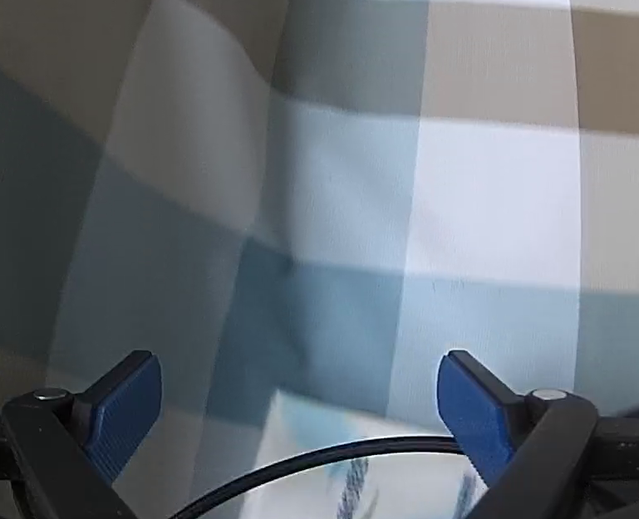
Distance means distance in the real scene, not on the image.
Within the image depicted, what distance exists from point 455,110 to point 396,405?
112mm

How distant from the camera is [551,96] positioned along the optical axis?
8.82 inches

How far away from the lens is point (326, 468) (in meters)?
0.167

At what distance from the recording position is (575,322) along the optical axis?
19.8 centimetres

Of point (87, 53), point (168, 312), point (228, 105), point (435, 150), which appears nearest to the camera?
point (87, 53)

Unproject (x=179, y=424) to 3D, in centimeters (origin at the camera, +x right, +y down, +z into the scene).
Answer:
(-4.2, 5.1, 18.2)

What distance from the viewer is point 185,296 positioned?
0.613ft

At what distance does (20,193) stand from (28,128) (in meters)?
0.016

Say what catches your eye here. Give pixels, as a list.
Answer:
- thin black cable [297,467]

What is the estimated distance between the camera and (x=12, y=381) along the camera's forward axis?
13.0 centimetres

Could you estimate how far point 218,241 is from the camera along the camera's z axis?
0.198 metres

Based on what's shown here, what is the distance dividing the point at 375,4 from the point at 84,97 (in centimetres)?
14.6

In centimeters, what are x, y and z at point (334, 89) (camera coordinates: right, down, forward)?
(0.6, -6.7, 23.7)

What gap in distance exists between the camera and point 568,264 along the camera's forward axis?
0.204m

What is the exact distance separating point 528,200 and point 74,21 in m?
0.162

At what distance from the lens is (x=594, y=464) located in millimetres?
90

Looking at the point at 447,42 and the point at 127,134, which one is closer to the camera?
the point at 127,134

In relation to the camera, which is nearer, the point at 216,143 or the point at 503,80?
the point at 216,143
